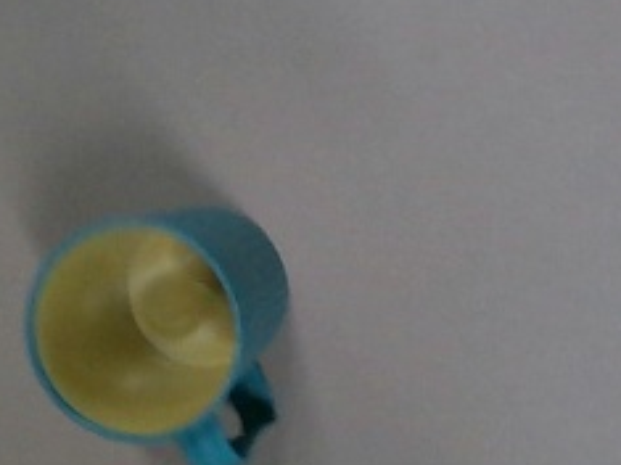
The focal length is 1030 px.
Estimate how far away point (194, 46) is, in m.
0.46
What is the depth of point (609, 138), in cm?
45.6
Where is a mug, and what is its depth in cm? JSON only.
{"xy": [157, 310], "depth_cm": 46.0}
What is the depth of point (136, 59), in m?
0.46
